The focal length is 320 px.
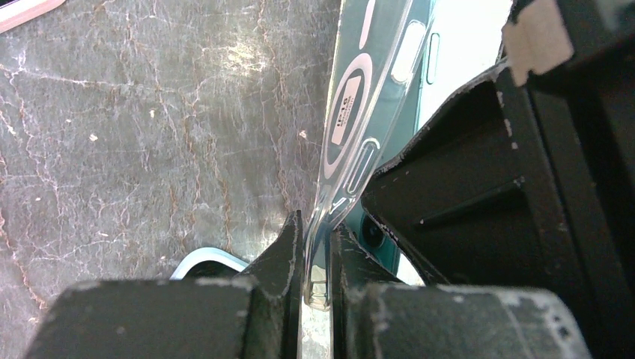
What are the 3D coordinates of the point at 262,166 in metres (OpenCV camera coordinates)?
(-0.032, -0.007, 0.171)

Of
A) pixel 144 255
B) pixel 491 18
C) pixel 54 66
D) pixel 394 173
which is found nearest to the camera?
pixel 394 173

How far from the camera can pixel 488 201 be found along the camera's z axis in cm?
7.4

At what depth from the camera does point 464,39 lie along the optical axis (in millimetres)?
208

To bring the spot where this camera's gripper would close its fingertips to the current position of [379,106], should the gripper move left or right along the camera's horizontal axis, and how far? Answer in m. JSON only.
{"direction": "right", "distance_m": 0.022}

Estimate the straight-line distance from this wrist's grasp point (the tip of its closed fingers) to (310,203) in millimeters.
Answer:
37

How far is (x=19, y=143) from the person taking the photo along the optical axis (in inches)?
5.14

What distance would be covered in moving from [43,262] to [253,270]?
4.66 inches

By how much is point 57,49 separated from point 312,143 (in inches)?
4.66

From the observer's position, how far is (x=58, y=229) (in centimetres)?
14.1

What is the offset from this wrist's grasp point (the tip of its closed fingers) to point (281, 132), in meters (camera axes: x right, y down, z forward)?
(-0.020, -0.044, 0.023)

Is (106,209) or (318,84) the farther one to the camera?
(318,84)

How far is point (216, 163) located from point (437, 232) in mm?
113

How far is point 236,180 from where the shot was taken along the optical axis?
0.167 m

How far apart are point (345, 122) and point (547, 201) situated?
0.245 feet

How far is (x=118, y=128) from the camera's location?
143mm

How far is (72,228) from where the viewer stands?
0.143m

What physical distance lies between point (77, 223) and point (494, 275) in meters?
0.164

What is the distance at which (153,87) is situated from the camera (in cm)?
14.5

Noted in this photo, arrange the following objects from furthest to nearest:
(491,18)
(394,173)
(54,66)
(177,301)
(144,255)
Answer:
(491,18)
(144,255)
(54,66)
(394,173)
(177,301)

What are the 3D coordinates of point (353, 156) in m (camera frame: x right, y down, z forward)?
(0.011, -0.008, 0.117)

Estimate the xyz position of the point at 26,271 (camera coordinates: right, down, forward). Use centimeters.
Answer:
(-12.8, 4.0, 13.9)

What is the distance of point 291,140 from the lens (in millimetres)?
175

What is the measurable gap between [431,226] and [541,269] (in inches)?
1.21

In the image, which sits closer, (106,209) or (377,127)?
(377,127)

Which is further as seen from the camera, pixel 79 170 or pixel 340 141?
pixel 79 170

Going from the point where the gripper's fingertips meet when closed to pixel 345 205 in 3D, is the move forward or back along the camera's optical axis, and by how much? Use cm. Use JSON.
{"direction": "back", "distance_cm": 3.0}
